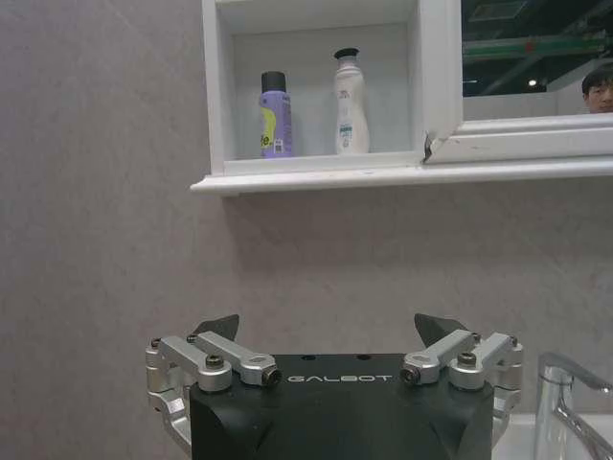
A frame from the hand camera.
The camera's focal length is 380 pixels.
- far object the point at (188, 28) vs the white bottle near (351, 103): The point at (188, 28)
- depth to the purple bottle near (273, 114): 50.7cm
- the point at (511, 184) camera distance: 56.5cm
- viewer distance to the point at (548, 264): 56.8cm
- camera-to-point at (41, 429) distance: 65.4cm
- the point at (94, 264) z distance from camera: 62.6cm
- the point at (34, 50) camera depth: 60.9cm
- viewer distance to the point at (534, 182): 56.1cm
